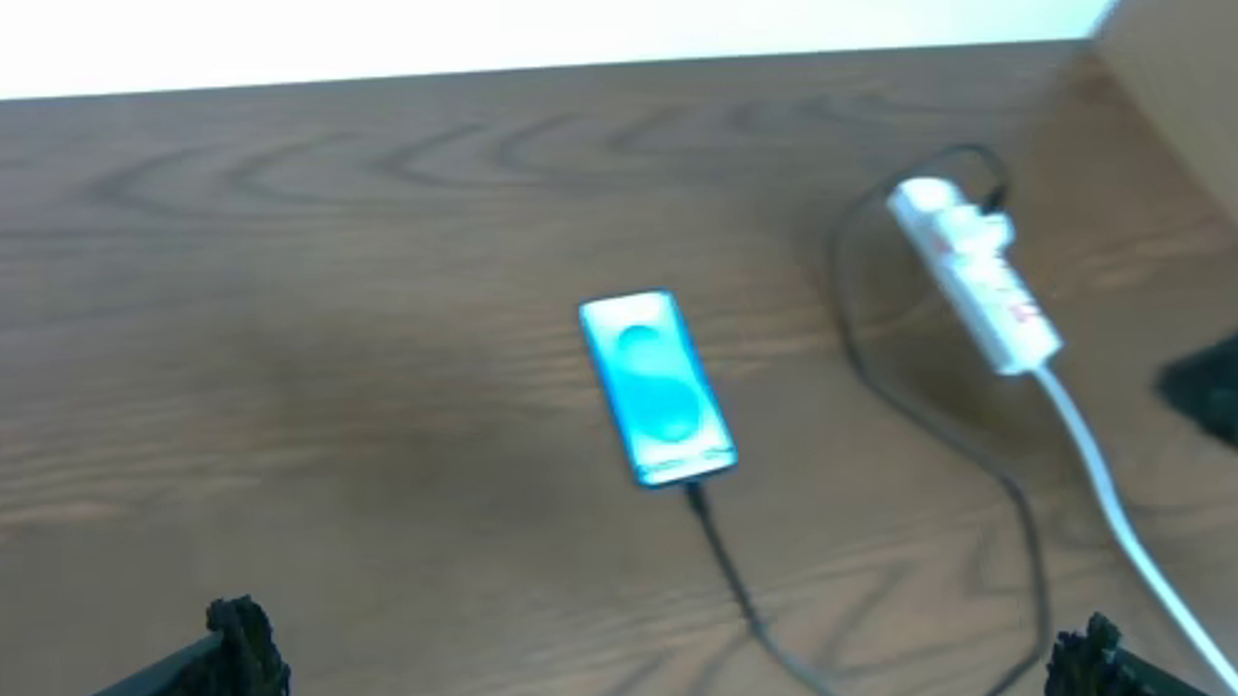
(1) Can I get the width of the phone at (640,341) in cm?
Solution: 7.5
